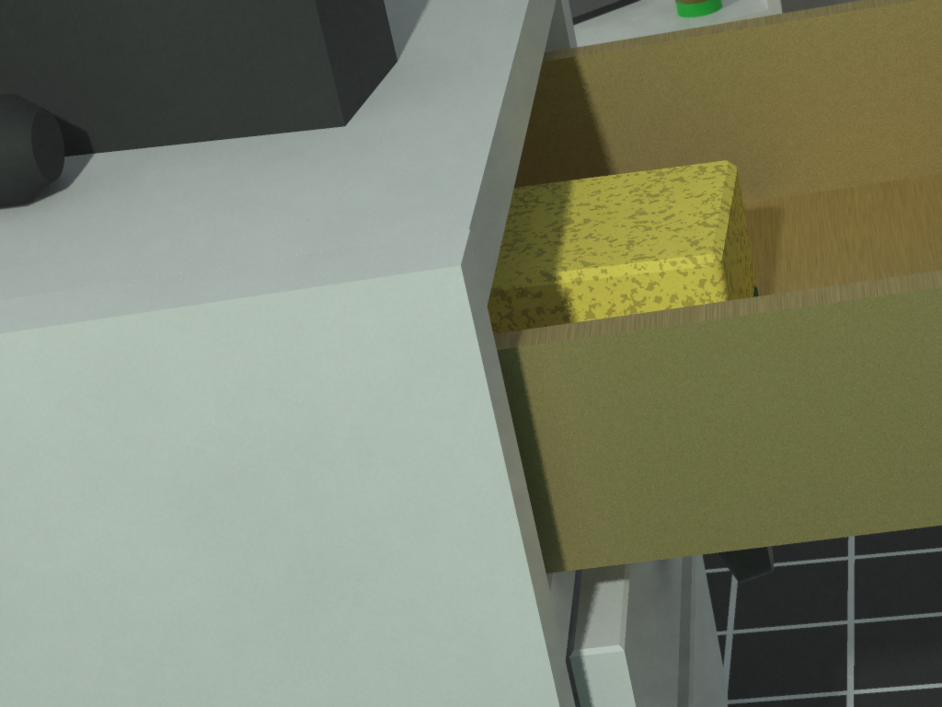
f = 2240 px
The additional distance from the camera to the point at (x=0, y=49), beyond the point at (x=317, y=553), is 7.1 centimetres.
Going straight from the point at (x=317, y=553) to the point at (x=81, y=168) covers 12.4 centimetres.
Of the pair the point at (x=723, y=700) and the point at (x=16, y=645), the one farther out is the point at (x=723, y=700).
A straight line from the point at (x=361, y=300) to the point at (x=16, y=645) would be 11.1 centimetres long.
The z-distance from the camera to the point at (x=81, y=168) is 51.9 centimetres.
Between the point at (x=361, y=300) and the point at (x=708, y=613), the greater distance from the camera belongs to the point at (x=708, y=613).
